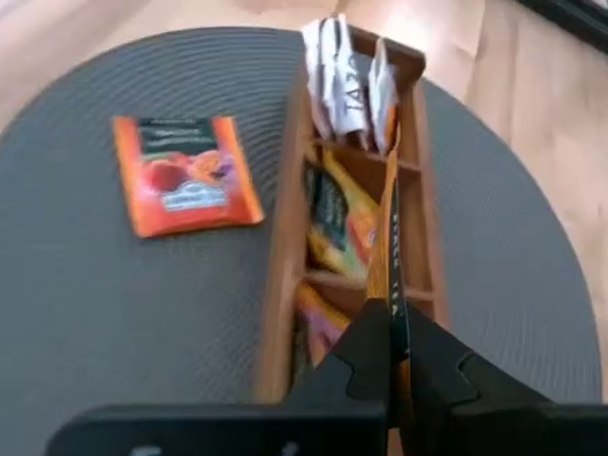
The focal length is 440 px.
how wide the orange tea sachet seen at <186, 174> is? Tell me briefly.
Answer:
The real-world width of the orange tea sachet seen at <186, 174> is close to 66 millimeters.
How far into the scene is the orange tea sachet seen at <186, 174>, counting from the camera? Tell me briefly.
Answer:
Looking through the camera, the orange tea sachet seen at <186, 174> is about 237 millimeters away.
